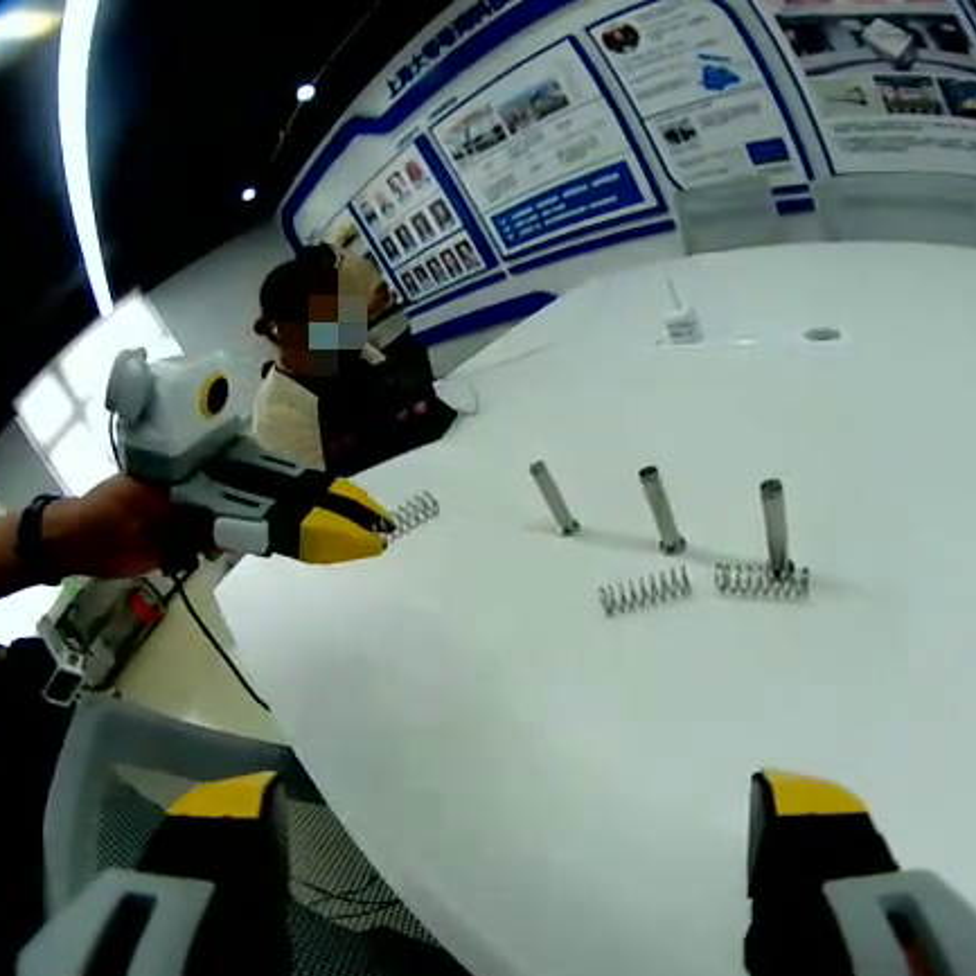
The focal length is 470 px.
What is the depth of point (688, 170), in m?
1.480
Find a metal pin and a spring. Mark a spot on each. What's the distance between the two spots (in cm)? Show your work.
Metal pin: at (675, 542), depth ≈ 27.3 cm
Spring: at (630, 596), depth ≈ 26.7 cm
Offset across the image ≈ 4.3 cm
Depth offset = 27.3 - 26.7 = 0.6 cm
Distance = √(offset across the image² + depth offset²) = √(4.3² + 0.6²) = 4.3 cm
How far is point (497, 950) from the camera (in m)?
0.149
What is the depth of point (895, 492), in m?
0.220
